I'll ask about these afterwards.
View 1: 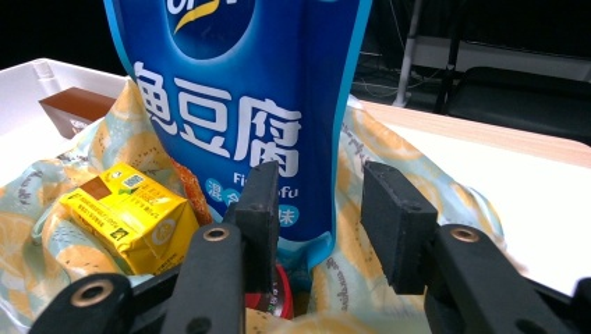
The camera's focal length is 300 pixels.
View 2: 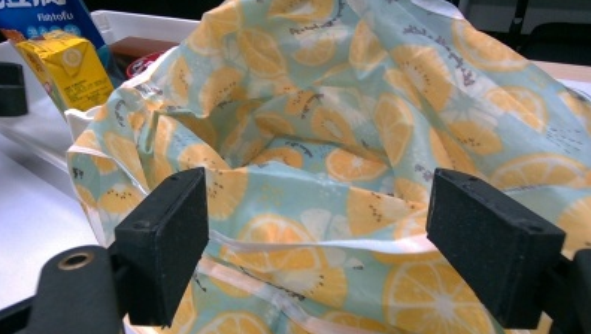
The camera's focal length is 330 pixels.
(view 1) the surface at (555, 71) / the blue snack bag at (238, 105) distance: 1661 millimeters
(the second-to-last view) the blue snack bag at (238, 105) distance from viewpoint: 146 millimeters
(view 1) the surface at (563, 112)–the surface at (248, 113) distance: 1036 millimeters
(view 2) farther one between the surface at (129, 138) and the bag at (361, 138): The bag at (361, 138)
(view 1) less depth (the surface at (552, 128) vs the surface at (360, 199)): The surface at (360, 199)
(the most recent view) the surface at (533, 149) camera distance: 169 millimeters
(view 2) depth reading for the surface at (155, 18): 407 millimeters
